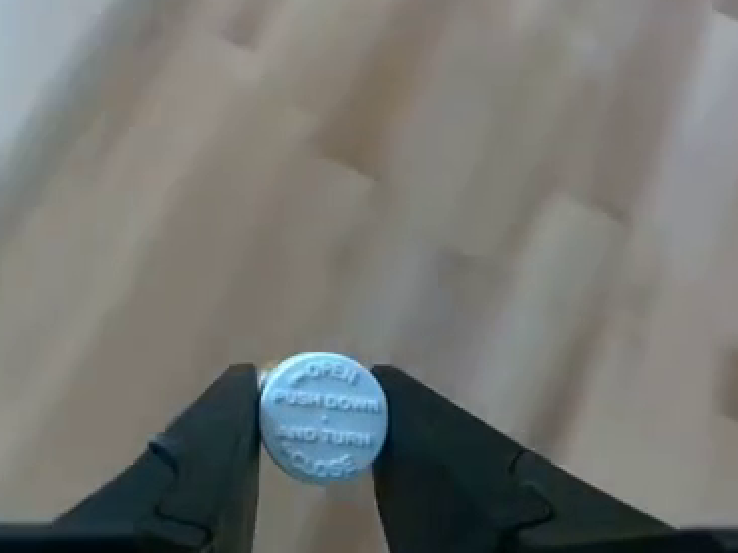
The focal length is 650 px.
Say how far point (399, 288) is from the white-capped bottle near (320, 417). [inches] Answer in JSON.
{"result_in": 9}
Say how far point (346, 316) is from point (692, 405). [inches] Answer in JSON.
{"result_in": 6}
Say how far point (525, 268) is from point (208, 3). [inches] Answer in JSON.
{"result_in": 9}
